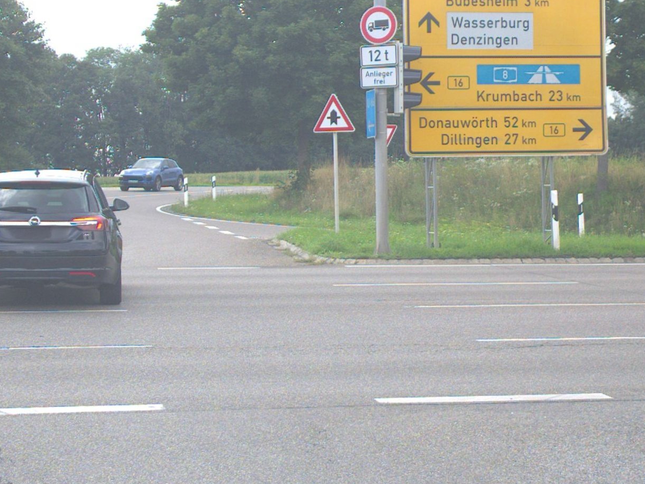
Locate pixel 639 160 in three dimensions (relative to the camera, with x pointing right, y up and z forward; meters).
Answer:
(9.34, 2.38, 53.57)

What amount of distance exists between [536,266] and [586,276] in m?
2.57

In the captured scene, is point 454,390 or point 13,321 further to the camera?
point 13,321

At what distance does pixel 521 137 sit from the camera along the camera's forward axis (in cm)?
2988

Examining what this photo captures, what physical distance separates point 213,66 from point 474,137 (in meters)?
30.6

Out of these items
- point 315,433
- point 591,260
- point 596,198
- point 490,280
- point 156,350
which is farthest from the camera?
point 596,198

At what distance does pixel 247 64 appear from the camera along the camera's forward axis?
57796 millimetres

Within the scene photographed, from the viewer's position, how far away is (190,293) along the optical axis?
820 inches

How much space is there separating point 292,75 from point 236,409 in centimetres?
4725

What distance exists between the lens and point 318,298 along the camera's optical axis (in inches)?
797

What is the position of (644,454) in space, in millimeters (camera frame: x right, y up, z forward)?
(1787, -1172, 10104)

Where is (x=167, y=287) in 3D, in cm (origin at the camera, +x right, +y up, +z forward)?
(-185, -54, 2173)

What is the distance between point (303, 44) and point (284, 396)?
1820 inches

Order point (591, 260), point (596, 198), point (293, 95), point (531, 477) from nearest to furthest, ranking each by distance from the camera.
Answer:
point (531, 477) → point (591, 260) → point (596, 198) → point (293, 95)

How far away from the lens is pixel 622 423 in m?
11.2

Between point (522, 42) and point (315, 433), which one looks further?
point (522, 42)

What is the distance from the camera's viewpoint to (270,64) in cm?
5834

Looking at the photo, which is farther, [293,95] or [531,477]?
[293,95]

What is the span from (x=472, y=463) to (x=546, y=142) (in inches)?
811

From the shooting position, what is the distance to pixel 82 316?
707 inches

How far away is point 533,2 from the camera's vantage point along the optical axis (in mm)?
29850

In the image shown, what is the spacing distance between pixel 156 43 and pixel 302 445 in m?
50.9

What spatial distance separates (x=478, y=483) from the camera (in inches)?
356
